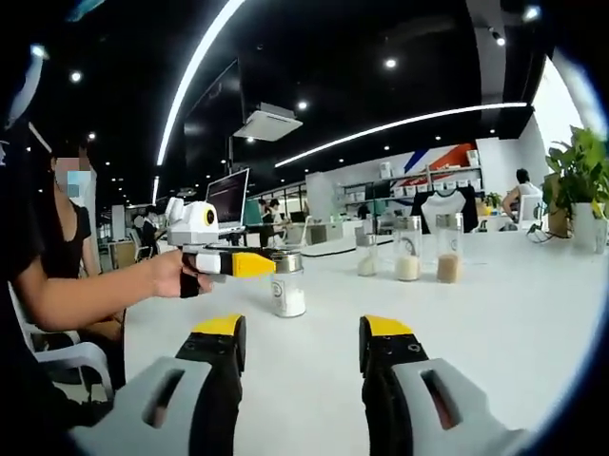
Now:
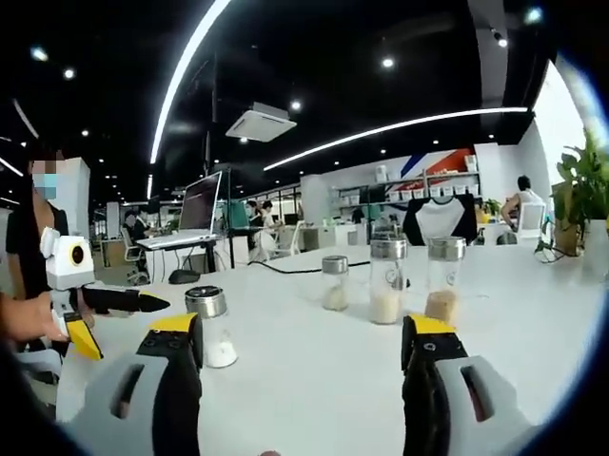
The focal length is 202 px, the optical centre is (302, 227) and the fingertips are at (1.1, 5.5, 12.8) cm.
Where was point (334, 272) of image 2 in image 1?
[366, 245]
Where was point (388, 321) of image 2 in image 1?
[411, 278]
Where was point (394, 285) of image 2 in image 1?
[413, 253]
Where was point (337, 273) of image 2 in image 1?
[368, 245]
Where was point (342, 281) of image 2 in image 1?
[372, 252]
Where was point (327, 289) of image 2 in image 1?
[361, 260]
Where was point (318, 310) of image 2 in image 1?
[352, 277]
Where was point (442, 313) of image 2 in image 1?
[450, 270]
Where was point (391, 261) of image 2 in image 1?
[410, 233]
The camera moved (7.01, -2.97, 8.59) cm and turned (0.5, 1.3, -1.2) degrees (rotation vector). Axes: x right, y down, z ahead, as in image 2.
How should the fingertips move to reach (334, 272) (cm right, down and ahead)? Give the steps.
In image 1: (366, 245)
Lens distortion: too large to triangulate
Depth ≈ 31.3 cm
Right of the camera ≈ 5.1 cm
Down from the camera ≈ 7.2 cm
From the fingertips = (right, down, depth) - fingertips = (5.1, 7.2, 31.3) - (1.1, 5.5, 12.8) = (4.0, 1.7, 18.5) cm
Is that point where the fingertips would close? no
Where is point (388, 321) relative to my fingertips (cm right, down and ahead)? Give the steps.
In image 1: (411, 278)
Lens distortion: too large to triangulate
Depth ≈ 24.0 cm
Right of the camera ≈ 12.0 cm
Down from the camera ≈ 13.1 cm
From the fingertips = (right, down, depth) - fingertips = (12.0, 13.1, 24.0) - (1.1, 5.5, 12.8) = (10.9, 7.6, 11.2) cm
Is that point where the fingertips would close? no
